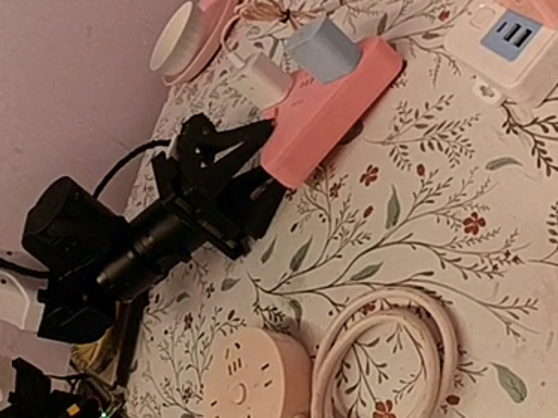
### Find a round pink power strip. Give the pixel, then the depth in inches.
<258, 397>, 12.9 in

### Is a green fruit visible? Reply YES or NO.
NO.

